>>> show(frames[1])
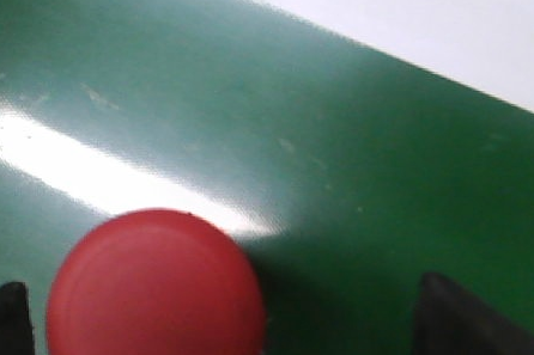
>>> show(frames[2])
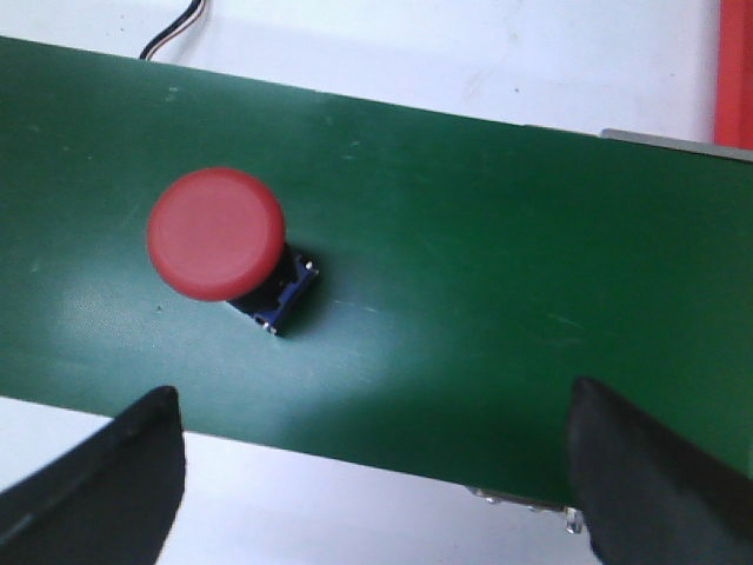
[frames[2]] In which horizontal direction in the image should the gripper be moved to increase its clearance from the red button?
right
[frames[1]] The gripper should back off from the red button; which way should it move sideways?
right
